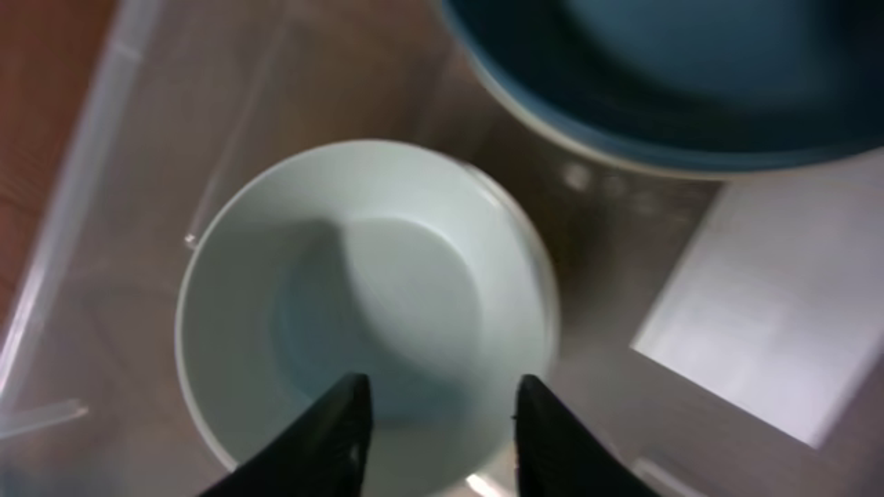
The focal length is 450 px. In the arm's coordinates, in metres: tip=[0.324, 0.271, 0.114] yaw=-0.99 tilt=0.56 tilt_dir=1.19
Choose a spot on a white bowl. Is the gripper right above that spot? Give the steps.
White bowl: at (357, 296)
Going straight down, the gripper lands at: (525, 328)
Offset right in the image ≈ -0.056 m
Offset up in the image ≈ 0.017 m
Image right, in the arm's axes = (cos(yaw), sin(yaw)) = (cos(-0.99), sin(-0.99)) = (0.549, -0.836)
Image up, in the arm's axes = (-sin(yaw), cos(yaw)) = (0.836, 0.549)
Move = offset right × image right + offset up × image up = -0.056 × (0.549, -0.836) + 0.017 × (0.836, 0.549) = (-0.017, 0.056) m
New position = tip + move = (0.324, 0.271) + (-0.017, 0.056) = (0.307, 0.327) m
Length of the move = √((-0.017)² + 0.056²) = 0.059 m
Lined up (within 0.02 m)? 0.059 ≥ 0.02, so no
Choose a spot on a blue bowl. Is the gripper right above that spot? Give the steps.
Blue bowl: at (725, 87)
Going straight down, the gripper lands at: (525, 328)
Offset right in the image ≈ 0.072 m
Offset up in the image ≈ 0.088 m
Image right, in the arm's axes = (cos(yaw), sin(yaw)) = (cos(-0.99), sin(-0.99)) = (0.549, -0.836)
Image up, in the arm's axes = (-sin(yaw), cos(yaw)) = (0.836, 0.549)
Move = offset right × image right + offset up × image up = 0.072 × (0.549, -0.836) + 0.088 × (0.836, 0.549) = (0.113, -0.012) m
New position = tip + move = (0.324, 0.271) + (0.113, -0.012) = (0.437, 0.259) m
Length of the move = √(0.113² + (-0.012)²) = 0.114 m
Lined up (within 0.02 m)? 0.114 ≥ 0.02, so no
